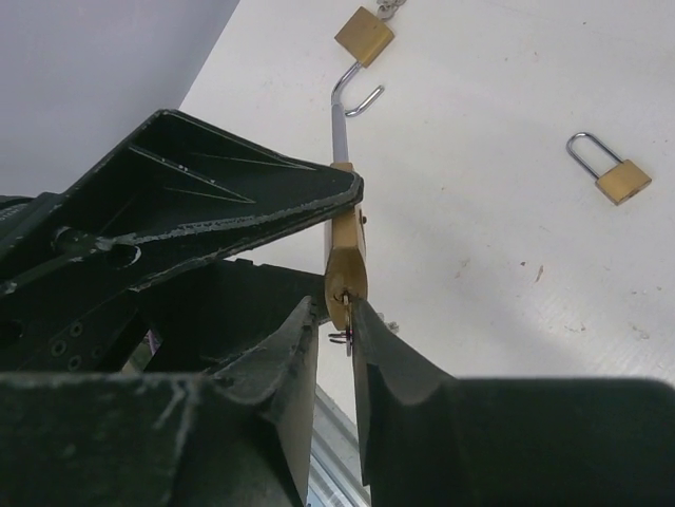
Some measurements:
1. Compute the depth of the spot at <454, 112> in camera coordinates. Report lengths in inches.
Close to 17.1 inches.
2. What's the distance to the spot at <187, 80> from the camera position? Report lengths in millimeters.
Looks like 756 millimeters.
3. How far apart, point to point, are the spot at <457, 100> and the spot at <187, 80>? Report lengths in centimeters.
approx 54.4 centimeters
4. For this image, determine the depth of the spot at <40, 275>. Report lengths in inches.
About 4.1 inches from the camera.
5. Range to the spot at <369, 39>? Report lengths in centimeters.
Around 49.0 centimeters.
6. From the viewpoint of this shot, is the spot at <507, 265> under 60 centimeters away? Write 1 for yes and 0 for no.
1
